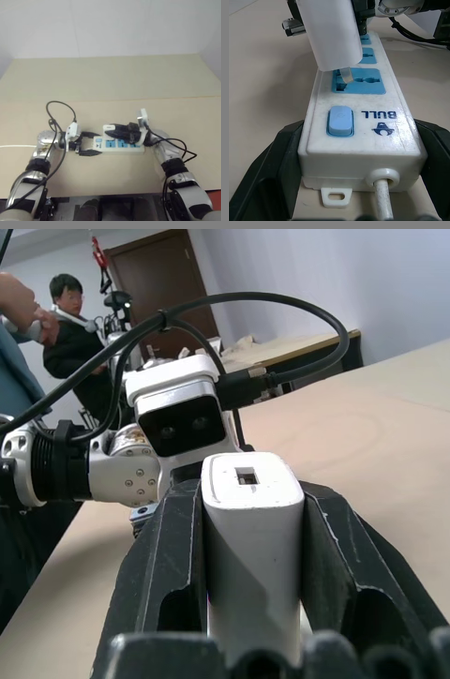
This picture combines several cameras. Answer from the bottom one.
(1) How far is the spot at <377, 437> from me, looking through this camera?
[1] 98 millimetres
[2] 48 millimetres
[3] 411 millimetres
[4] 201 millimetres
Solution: [3] 411 millimetres
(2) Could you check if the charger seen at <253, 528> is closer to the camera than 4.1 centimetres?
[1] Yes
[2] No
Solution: [2] No
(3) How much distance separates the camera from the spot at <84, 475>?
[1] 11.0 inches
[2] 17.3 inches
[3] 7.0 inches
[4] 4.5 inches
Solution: [1] 11.0 inches
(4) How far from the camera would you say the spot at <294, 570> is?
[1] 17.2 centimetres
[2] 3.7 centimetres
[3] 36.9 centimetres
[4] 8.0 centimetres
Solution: [4] 8.0 centimetres
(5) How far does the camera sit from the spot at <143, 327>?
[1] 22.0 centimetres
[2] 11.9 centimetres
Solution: [1] 22.0 centimetres
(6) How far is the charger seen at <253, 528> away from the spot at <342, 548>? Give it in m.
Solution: 0.018 metres
